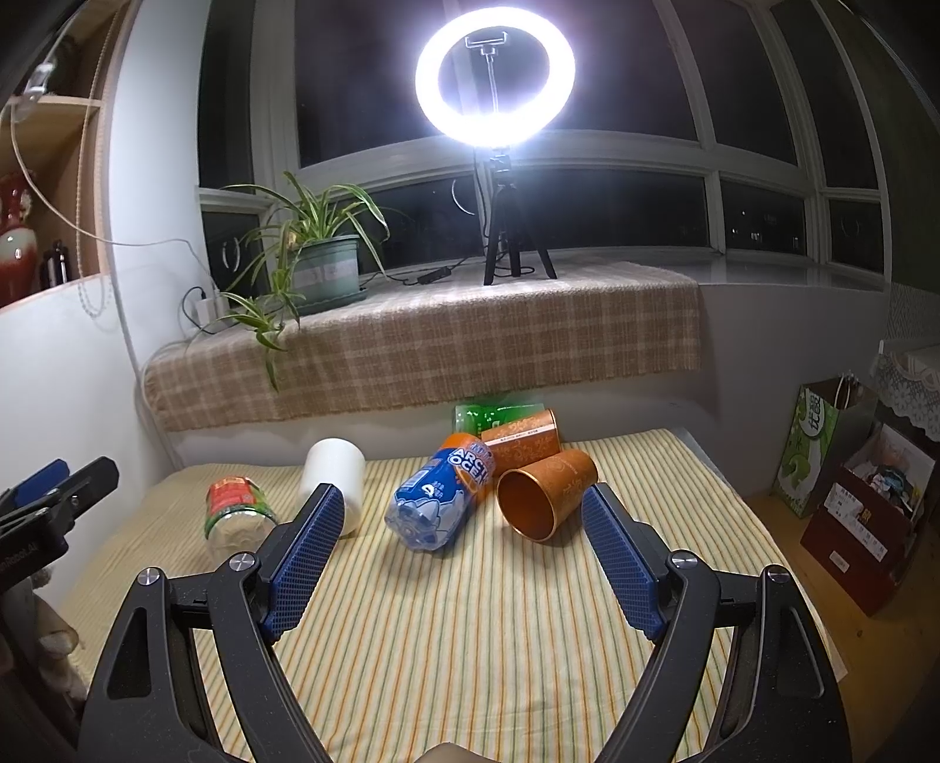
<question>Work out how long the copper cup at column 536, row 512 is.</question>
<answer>98 mm.</answer>
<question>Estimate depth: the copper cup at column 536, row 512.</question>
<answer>336 mm.</answer>
